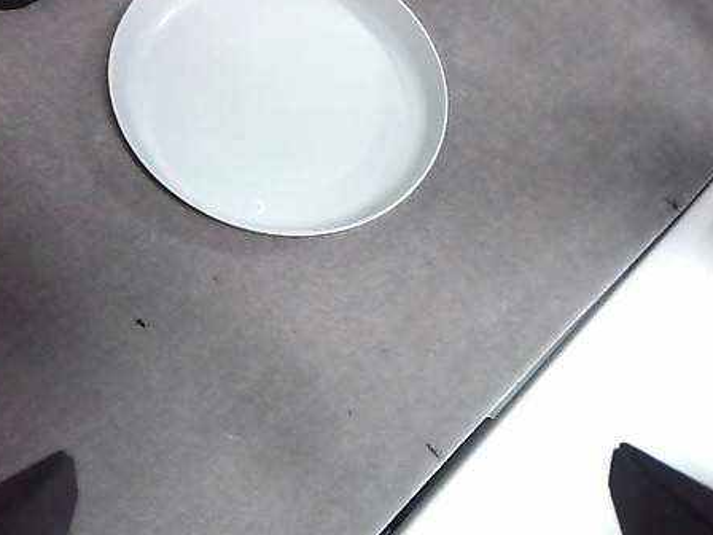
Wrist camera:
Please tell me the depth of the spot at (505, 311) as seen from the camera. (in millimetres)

It's roughly 400 millimetres from the lens.

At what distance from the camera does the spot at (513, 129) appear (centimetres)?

About 44.6 centimetres.

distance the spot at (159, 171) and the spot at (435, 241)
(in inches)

Estimated: 6.1 inches.

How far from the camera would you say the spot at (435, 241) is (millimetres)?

It's 407 millimetres away.

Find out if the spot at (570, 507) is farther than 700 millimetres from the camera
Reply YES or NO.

NO

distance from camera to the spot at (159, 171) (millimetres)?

Around 379 millimetres.

